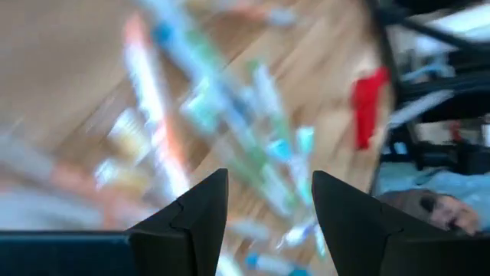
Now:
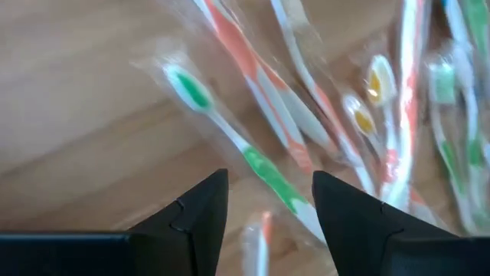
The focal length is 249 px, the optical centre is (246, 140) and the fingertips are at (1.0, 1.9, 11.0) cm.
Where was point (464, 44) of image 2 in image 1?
[207, 70]
